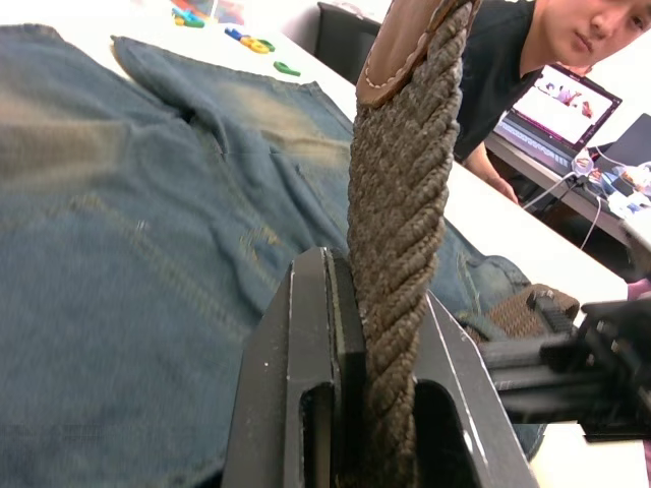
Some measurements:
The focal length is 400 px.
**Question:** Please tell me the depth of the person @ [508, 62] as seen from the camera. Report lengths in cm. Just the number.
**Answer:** 84.6

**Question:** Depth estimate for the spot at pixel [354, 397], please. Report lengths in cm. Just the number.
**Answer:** 6.1

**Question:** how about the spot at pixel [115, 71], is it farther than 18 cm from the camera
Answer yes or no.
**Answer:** Yes.

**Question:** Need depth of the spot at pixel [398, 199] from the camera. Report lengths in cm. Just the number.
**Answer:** 6.4

